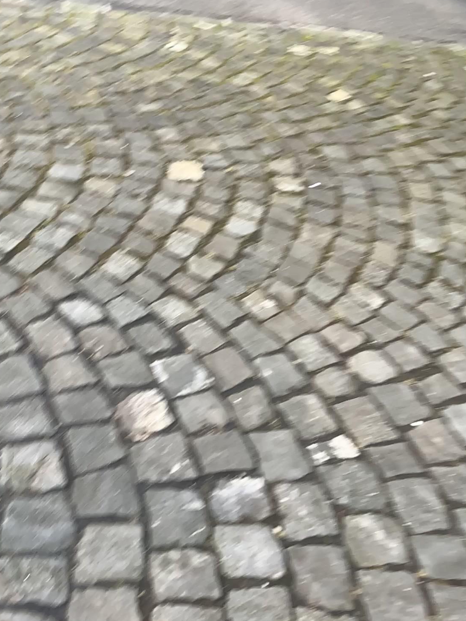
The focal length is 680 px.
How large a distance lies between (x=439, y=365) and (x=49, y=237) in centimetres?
96

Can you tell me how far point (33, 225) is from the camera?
1.65 metres

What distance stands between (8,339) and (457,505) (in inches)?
35.5

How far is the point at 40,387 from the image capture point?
4.12 feet

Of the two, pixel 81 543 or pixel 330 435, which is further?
pixel 330 435

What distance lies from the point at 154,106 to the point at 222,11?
1277mm

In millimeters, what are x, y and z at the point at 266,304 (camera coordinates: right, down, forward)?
(78, -14, 1586)

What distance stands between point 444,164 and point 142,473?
1648mm

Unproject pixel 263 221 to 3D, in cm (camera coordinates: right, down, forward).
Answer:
(8, -24, 186)

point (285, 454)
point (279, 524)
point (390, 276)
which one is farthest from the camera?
point (390, 276)

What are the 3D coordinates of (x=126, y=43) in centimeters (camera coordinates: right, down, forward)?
(-44, -111, 274)

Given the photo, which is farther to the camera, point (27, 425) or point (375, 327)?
point (375, 327)

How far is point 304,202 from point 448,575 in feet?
3.70

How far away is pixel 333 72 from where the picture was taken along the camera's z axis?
2888mm

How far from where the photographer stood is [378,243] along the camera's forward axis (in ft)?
6.15

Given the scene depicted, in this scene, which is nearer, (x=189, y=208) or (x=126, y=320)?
(x=126, y=320)

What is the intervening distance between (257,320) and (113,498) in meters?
0.57

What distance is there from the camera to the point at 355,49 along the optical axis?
3205 mm

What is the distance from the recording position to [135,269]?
5.25 feet

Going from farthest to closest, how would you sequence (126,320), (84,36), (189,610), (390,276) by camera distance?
(84,36), (390,276), (126,320), (189,610)

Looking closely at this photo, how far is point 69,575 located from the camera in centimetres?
100

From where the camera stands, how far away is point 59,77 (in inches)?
92.5

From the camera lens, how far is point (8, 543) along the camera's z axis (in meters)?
1.01
